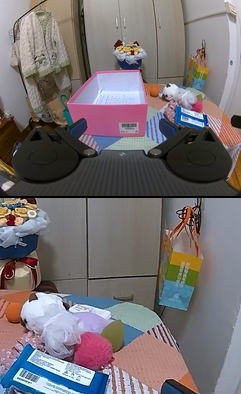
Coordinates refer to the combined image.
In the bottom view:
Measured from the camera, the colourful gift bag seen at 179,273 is 85.0 centimetres away.
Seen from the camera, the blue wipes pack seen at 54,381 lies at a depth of 31.8 centimetres.
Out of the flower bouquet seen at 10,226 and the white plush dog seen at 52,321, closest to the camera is the white plush dog.
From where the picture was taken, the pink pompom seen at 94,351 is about 37.3 centimetres away.
